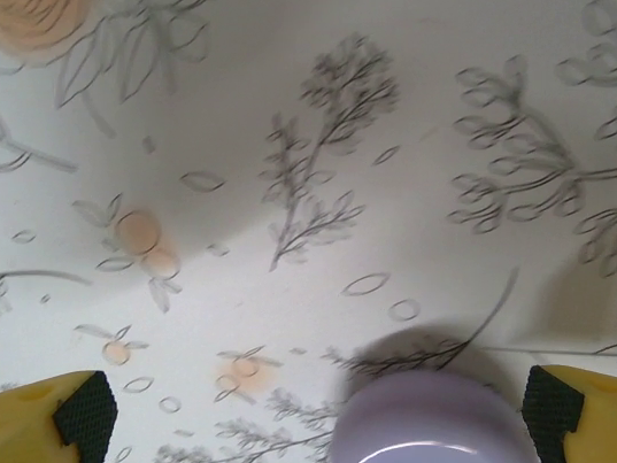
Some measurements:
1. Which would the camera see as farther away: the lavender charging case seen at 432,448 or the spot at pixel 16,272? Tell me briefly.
The spot at pixel 16,272 is the farther one.
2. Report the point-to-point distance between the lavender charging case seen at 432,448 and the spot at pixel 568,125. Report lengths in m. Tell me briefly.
Just about 0.075 m.
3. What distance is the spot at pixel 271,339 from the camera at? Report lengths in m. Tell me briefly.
Maybe 0.119 m.
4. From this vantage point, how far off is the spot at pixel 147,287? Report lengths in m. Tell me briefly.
I'd estimate 0.121 m.
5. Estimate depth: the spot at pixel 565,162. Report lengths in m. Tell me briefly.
Somewhere near 0.086 m.
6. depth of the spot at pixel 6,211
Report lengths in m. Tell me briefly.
Its depth is about 0.121 m.
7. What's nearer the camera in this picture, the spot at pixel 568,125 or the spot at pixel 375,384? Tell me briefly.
Going with the spot at pixel 568,125.
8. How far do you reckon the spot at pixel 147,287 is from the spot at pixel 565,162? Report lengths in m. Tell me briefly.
The distance is about 0.104 m.
